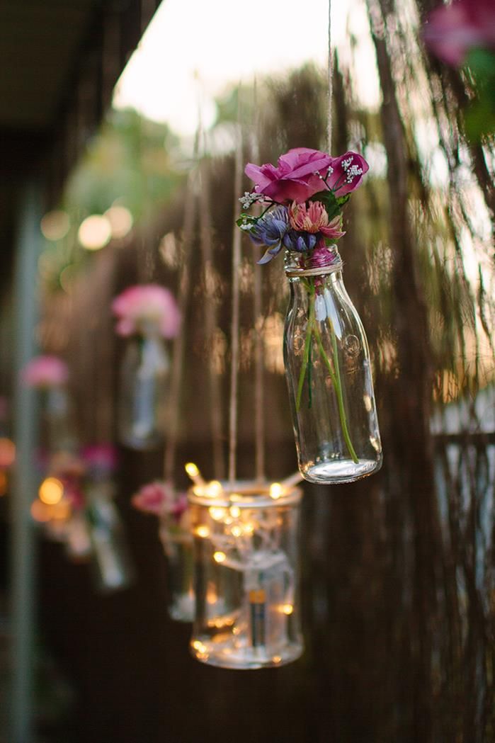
Operator: How far would I have to move to get from the surface at x=411, y=524 to the mason jar with lights at x=245, y=573 in a straight line? Measure in centimetres.
Robot: 14.7
Operator: need distance the surface at x=406, y=112 to the pink flower at x=291, y=176
Measure in centimetres.
Robot: 20.7
Operator: What's the camera depth reading for the pink flower at x=291, y=176? Measure in centimetres.
Robot: 81.3
